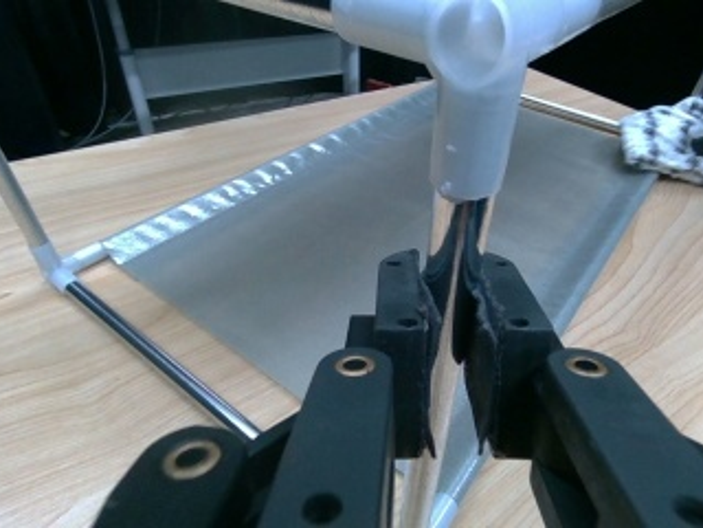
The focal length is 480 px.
Q: does the camera sit more than 4.3cm from the point at [537, 425]
A: Yes.
Q: Distance between the point at [701, 163] and the white plastic corner joint at [473, 67] please
A: Roughly 44.3cm.
Q: Which one is less deep in the scene, the point at [532, 174] or the white plastic corner joint at [473, 67]?
A: The white plastic corner joint at [473, 67].
Q: How far is the point at [510, 449] from me, looking through this camera?
A: Roughly 7.9cm.
Q: The point at [135, 388] is how far from the point at [99, 333]?
A: Roughly 4.7cm.
Q: checking depth order, the point at [99, 333] or the point at [701, 163] nearer the camera?
A: The point at [99, 333].
Q: Estimate the camera's range to the point at [135, 388].
A: Roughly 24.2cm.
Q: What's the length of the vector from the point at [537, 425] to the point at [438, 397]?
A: Roughly 2.9cm.
